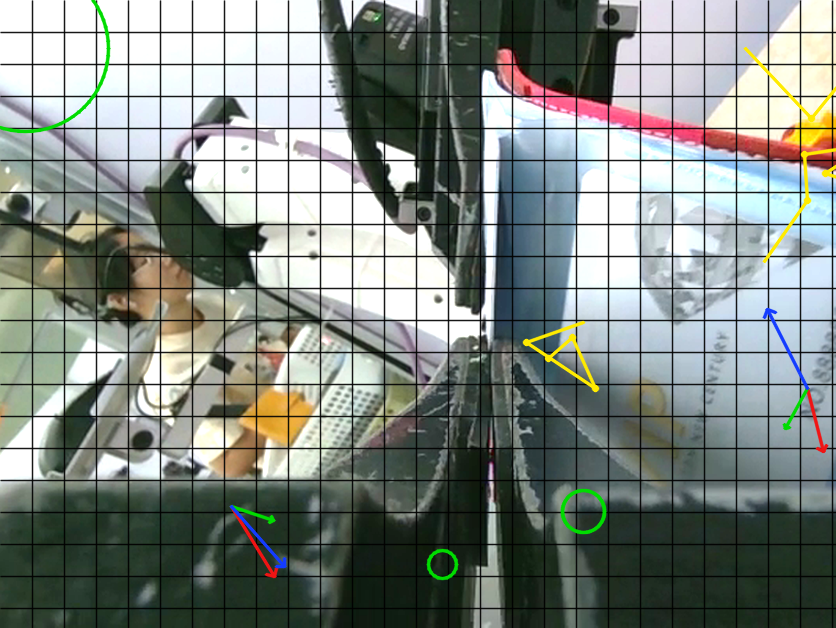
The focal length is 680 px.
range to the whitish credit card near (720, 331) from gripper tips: 2 inches
